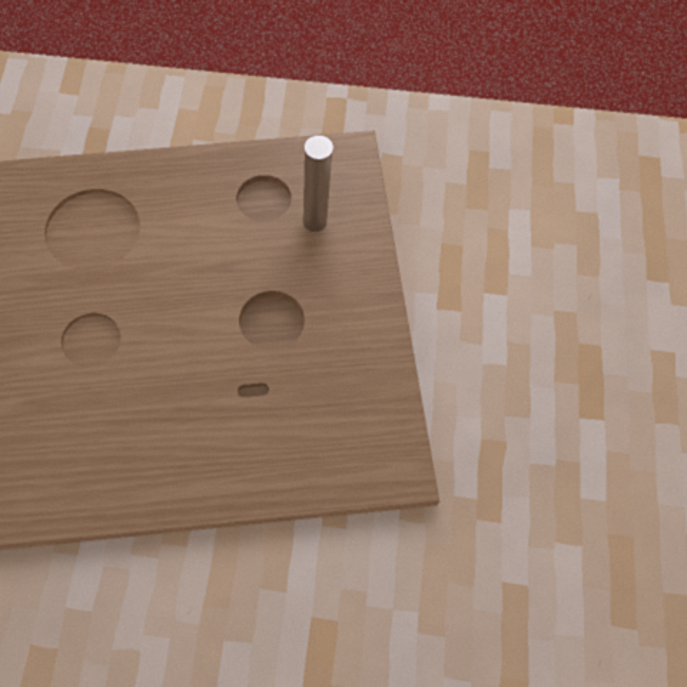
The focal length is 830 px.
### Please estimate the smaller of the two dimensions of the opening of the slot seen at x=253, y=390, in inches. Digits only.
0.3

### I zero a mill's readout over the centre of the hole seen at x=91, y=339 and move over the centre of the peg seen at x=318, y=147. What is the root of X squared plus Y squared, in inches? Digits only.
5.3

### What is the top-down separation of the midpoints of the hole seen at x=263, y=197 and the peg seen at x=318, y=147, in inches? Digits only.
1.2

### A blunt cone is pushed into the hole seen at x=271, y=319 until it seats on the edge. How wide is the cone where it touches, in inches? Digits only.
1.3

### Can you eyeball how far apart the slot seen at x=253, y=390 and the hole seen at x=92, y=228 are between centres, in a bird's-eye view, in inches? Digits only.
5.0

